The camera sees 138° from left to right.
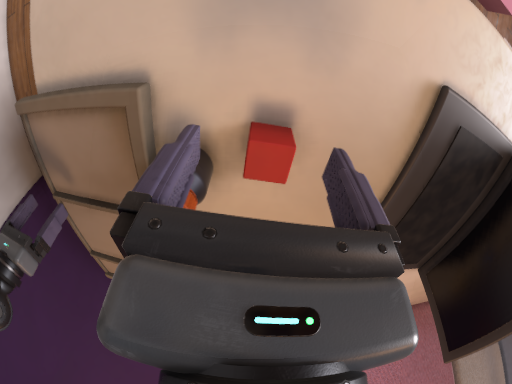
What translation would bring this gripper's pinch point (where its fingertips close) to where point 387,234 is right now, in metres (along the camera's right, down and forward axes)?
(0.045, 0.046, -0.078)

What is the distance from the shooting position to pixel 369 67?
0.618 ft

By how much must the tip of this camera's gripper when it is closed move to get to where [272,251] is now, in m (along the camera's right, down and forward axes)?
(-0.002, 0.047, -0.090)

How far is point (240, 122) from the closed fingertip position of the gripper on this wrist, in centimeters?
11.2

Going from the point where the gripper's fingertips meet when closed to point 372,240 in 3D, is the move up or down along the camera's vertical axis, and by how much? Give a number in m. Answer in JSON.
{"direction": "down", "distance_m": 0.047}

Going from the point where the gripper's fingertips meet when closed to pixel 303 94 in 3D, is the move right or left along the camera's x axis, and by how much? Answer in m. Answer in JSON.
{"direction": "right", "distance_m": 0.047}

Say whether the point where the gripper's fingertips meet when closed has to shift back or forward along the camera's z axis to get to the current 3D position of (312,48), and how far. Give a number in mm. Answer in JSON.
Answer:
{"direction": "forward", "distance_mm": 32}

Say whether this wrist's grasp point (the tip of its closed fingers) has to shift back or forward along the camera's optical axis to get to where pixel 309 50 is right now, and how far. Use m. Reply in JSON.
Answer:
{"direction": "forward", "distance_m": 0.034}

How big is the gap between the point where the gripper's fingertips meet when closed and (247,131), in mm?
113

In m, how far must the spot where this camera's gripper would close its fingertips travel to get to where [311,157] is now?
0.141

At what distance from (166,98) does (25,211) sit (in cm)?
35.9

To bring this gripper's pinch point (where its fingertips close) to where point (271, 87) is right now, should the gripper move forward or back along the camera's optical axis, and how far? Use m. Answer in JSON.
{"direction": "forward", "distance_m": 0.065}

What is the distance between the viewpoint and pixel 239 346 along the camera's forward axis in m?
0.039

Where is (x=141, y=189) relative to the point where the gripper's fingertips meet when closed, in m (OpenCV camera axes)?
(-0.057, 0.028, -0.067)

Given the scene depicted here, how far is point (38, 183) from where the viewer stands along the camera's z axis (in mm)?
1141

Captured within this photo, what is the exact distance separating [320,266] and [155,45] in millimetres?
257

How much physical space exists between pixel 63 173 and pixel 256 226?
423 mm

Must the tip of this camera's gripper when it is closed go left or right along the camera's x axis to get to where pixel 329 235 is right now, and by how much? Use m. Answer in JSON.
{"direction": "right", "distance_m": 0.018}

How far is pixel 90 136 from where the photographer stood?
0.237 metres

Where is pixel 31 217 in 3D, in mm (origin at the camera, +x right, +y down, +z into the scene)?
(-1614, 183, 909)
